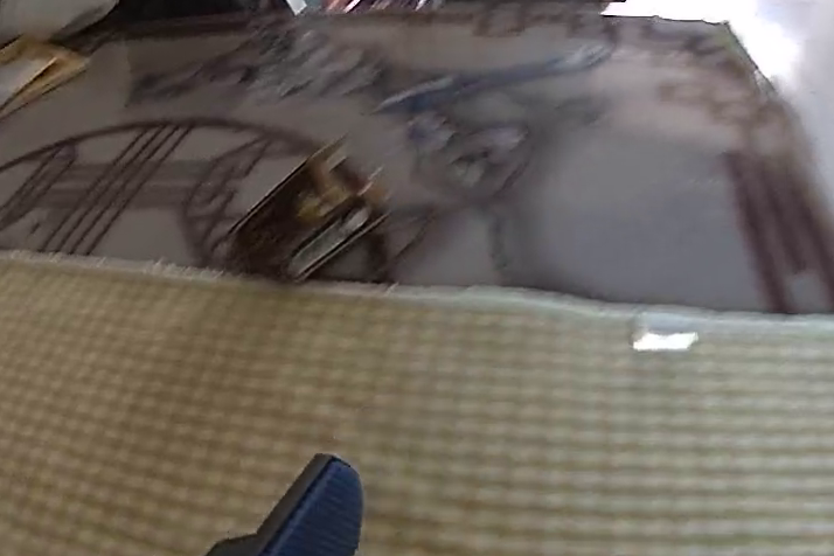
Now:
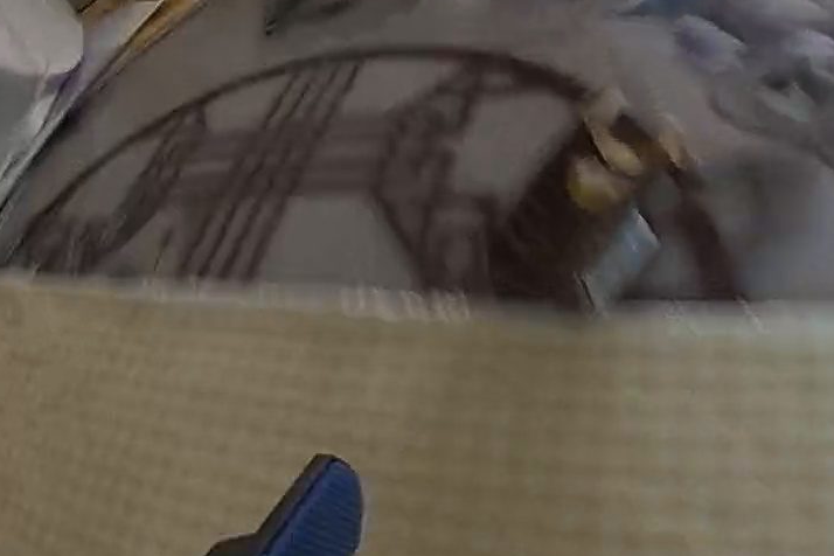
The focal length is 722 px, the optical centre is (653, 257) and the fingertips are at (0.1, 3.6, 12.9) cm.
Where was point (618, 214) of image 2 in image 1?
[323, 224]
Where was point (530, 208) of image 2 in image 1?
[265, 216]
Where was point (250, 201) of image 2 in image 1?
[97, 209]
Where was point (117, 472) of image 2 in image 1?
out of view
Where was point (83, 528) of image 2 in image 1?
out of view
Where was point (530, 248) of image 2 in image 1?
[261, 239]
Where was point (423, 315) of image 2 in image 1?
[192, 279]
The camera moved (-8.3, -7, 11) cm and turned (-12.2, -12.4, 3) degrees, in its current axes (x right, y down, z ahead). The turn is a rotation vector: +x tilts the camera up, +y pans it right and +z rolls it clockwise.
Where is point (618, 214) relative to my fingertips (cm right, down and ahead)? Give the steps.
Same point in image 1: (323, 224)
Lens distortion: too large to triangulate
Estimated depth ≈ 25.3 cm
Right of the camera = (x - centre x) * depth / focal length = (618 - 653) * 25.3 / 722 = -1.2 cm
Down from the camera = (y - centre y) * depth / focal length = (214 - 257) * 25.3 / 722 = -1.5 cm
Offset = (right, down, depth) - fingertips = (-1.2, -1.5, 25.3) - (0.1, 3.6, 12.9) = (-1.3, -5.1, 12.4) cm
Between the fingers? no
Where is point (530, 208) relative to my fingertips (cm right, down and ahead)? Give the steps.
Same point in image 1: (265, 216)
Lens distortion: large, but it mostly cancels out here
Corrected for the turn = (265, 216) rotated by (12.2, 12.4, -3) degrees = (434, 83)
Disparity in y = 83 - 208 = -125 px
Pixels from centre = 83 - 257 = -174 px
Depth = (focal length * move down - pixels from centre * move ahead) / disparity = (722 * (-7) - (-174) * 11) / (-125) = (-5054 - (-1914)) / (-125) = -3140 / (-125) = 25.1 cm
Right of the camera = (x - centre x) * depth / focal length = (530 - 653) * 25.1 / 722 = -4.3 cm
Down from the camera = (y - centre y) * depth / focal length = (208 - 257) * 25.1 / 722 = -1.7 cm
Offset = (right, down, depth) - fingertips = (-4.3, -1.7, 25.1) - (0.1, 3.6, 12.9) = (-4.4, -5.3, 12.2) cm
Between the fingers? no
